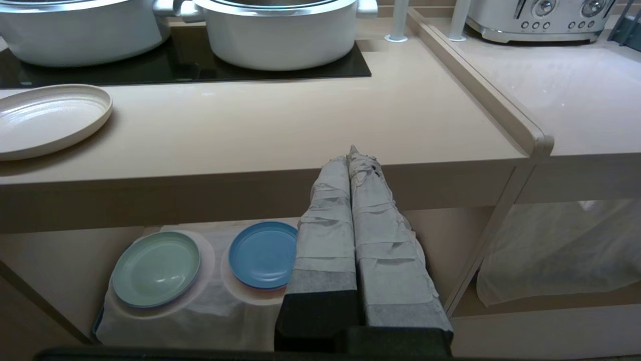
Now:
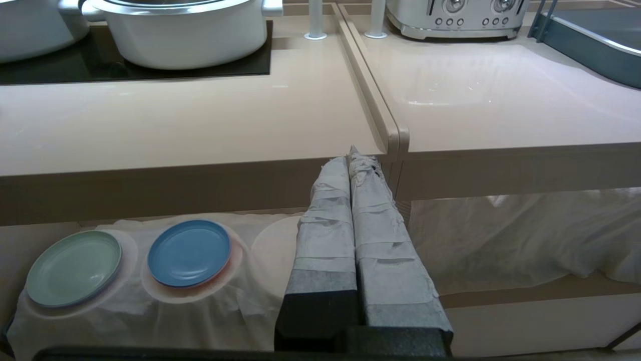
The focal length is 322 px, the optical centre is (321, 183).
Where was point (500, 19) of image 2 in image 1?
[586, 23]
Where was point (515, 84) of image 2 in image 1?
[619, 88]
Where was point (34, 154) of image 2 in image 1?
[175, 156]
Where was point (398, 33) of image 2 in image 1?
[479, 36]
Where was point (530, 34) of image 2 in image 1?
[610, 37]
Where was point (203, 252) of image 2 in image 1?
[281, 254]
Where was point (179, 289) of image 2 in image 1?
[263, 290]
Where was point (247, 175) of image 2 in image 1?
[390, 178]
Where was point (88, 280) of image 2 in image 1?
[171, 281]
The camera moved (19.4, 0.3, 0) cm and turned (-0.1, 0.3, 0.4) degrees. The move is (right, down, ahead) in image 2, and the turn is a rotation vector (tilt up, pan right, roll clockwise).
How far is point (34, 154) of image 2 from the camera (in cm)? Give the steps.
Match in image 1: (175, 156)
Lens distortion: small
With the camera's turn undone = (175, 156) rotated by (0.1, -0.3, -0.4) degrees = (173, 156)
Parallax in x = 173 - 34 = 139 px
Pixels from centre = 173 - 321 = -148 px
Depth = (focal length * move right - pixels from centre * move ahead) / parallax = (322 * 19.4 - (-148) * 0) / 139 = (6246.8 - 0) / 139 = 6246.8 / 139 = 44.9 cm
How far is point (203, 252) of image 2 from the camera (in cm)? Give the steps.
Match in image 1: (281, 254)
Lens distortion: small
With the camera's turn undone = (281, 254) rotated by (0.1, -0.3, -0.4) degrees = (280, 254)
Parallax in x = 280 - 203 = 77 px
Pixels from centre = 280 - 321 = -41 px
Depth = (focal length * move right - pixels from centre * move ahead) / parallax = (322 * 19.4 - (-41) * 0) / 77 = (6246.8 - 0) / 77 = 6246.8 / 77 = 81.1 cm
